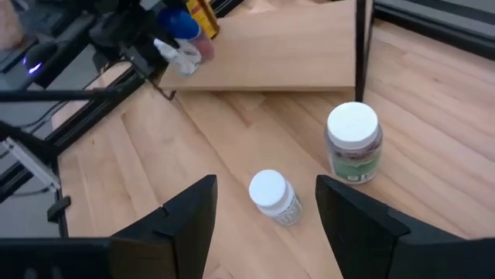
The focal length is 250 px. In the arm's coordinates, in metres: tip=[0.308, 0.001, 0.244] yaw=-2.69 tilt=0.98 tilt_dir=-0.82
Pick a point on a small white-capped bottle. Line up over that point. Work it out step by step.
Small white-capped bottle: pixel (272, 194)
Where the gripper would land: (337, 257)
Error right in the image ≈ -0.049 m
Error up in the image ≈ 0.056 m
Image right, in the arm's axes = (cos(yaw), sin(yaw)) = (cos(-2.69), sin(-2.69)) = (-0.900, -0.436)
Image up, in the arm's axes = (-sin(yaw), cos(yaw)) = (0.436, -0.900)
Move = error right * image right + error up * image up = -0.049 * (-0.900, -0.436) + 0.056 * (0.436, -0.900) = (0.069, -0.029) m
Goal = tip + move = (0.308, 0.001) + (0.069, -0.029) = (0.377, -0.028) m
Length of the move = sqrt(0.069^2 + (-0.029)^2) = 0.075 m
Already lined up (within 0.02 m)? 0.075 >= 0.02, so no
